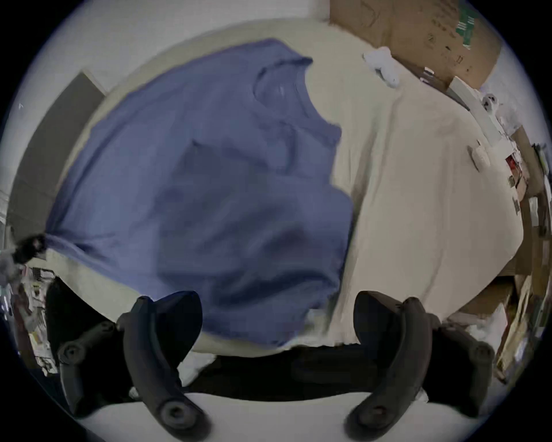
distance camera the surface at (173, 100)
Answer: 19.0 cm
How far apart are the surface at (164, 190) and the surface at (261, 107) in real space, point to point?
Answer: 14.5 cm
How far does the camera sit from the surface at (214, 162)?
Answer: 15.2 cm
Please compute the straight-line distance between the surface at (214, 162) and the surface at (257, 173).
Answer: 4.8 cm
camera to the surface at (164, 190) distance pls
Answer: 14.8 cm
